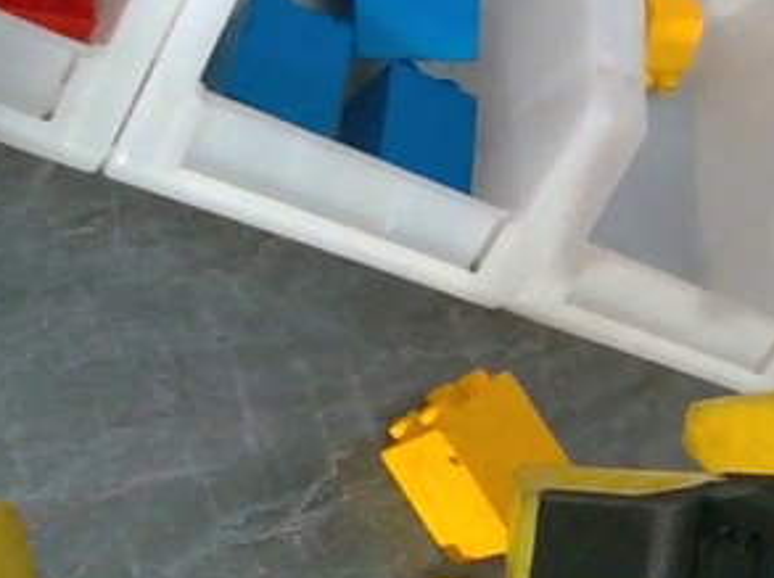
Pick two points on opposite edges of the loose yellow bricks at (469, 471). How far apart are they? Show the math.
Physical span ≈ 4.4 cm
Edge pixels: (415, 508), (544, 422)
Span in the image = √((544 − 415)² + (508 − 422)²) = 155 px
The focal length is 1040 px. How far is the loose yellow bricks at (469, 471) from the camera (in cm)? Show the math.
Distance = focal length × physical span ÷ span in the image = 1040 × 4.4 ÷ 155 = 29.5 cm
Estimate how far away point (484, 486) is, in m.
0.28
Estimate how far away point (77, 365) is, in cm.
25.7
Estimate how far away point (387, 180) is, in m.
0.28
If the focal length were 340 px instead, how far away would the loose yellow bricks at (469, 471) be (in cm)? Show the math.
Distance = focal length × physical span ÷ span in the image = 340 × 4.4 ÷ 155 = 9.7 cm
